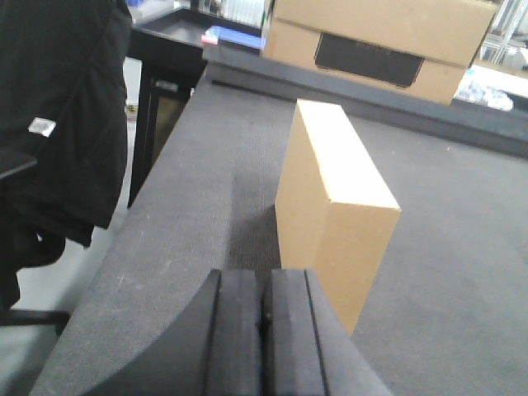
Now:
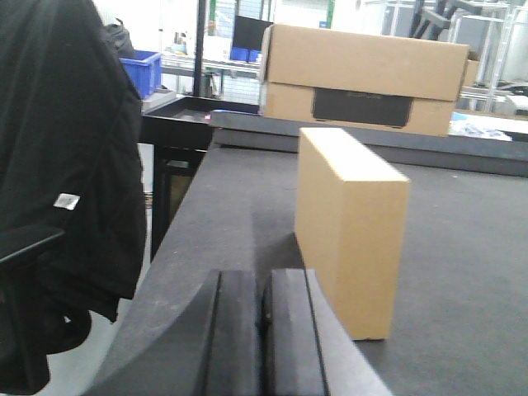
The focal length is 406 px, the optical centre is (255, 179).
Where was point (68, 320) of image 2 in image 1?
[40, 239]
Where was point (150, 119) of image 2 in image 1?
[140, 34]
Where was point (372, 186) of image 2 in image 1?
[359, 211]
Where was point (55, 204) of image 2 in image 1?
[29, 128]
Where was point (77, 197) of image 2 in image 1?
[54, 123]
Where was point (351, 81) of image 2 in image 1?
[362, 30]
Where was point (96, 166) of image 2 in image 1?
[75, 91]
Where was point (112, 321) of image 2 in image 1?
[86, 246]
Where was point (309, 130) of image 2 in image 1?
[305, 107]
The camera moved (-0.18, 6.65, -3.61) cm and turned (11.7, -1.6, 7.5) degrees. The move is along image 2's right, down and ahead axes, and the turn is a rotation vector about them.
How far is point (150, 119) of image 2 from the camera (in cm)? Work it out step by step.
In image 1: (140, 34)
Lens distortion: small
Without the rotation = (140, 34) rotated by (-11.7, 1.6, -7.5) degrees = (145, 137)
Parallax in y = 137 - 119 = 18 px
Pixels from centre = 137 - 179 = -42 px
Depth = (focal length * move down - pixels from centre * move ahead) / parallax = (406 * 6.65 - (-42) * (-3.61)) / 18 = (2699.9 - 151.62) / 18 = 2548.28 / 18 = 141.6 cm
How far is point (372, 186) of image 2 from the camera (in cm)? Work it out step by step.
In image 1: (359, 211)
Lens distortion: small
Without the rotation = (359, 211) rotated by (-11.7, 1.6, -7.5) degrees = (384, 282)
Parallax in y = 282 - 186 = 96 px
Pixels from centre = 282 - 179 = 103 px
Depth = (focal length * move down - pixels from centre * move ahead) / parallax = (406 * 6.65 - 103 * (-3.61)) / 96 = (2699.9 - (-371.83)) / 96 = 3071.73 / 96 = 32.0 cm
